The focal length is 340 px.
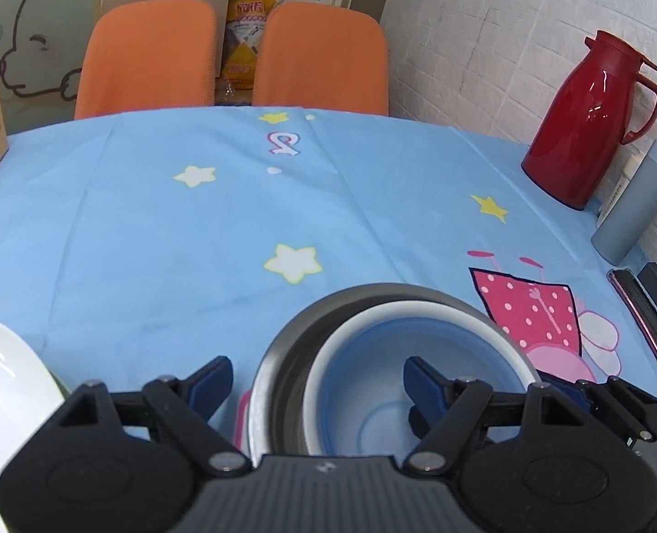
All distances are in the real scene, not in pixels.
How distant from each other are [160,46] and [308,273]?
761 millimetres

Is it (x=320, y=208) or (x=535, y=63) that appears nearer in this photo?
(x=320, y=208)

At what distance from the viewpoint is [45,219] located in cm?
21.4

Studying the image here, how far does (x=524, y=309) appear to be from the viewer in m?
0.248

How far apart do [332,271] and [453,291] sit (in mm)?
94

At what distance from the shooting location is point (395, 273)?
24.6 centimetres

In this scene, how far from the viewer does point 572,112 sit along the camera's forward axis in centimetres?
37.7

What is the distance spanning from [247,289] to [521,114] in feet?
2.321

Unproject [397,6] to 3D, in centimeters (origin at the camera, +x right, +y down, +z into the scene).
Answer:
(25.1, -96.2, 96.6)

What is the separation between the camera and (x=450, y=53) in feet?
2.559

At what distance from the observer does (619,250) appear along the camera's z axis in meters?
0.341

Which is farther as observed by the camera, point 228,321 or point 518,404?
point 228,321

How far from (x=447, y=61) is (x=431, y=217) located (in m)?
0.761

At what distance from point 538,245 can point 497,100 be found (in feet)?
1.723

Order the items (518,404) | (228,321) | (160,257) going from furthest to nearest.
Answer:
(160,257) > (228,321) > (518,404)

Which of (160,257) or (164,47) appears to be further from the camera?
(164,47)

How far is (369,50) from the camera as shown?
0.804m

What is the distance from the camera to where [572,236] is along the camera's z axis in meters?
0.370

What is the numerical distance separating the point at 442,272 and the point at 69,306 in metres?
0.271

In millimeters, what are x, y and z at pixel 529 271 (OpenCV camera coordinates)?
(192, 4, 288)

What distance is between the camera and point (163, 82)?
661mm

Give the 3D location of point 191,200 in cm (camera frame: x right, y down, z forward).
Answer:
(-11.3, -5.5, 26.3)

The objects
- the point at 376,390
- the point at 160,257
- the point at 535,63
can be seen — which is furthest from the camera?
the point at 535,63
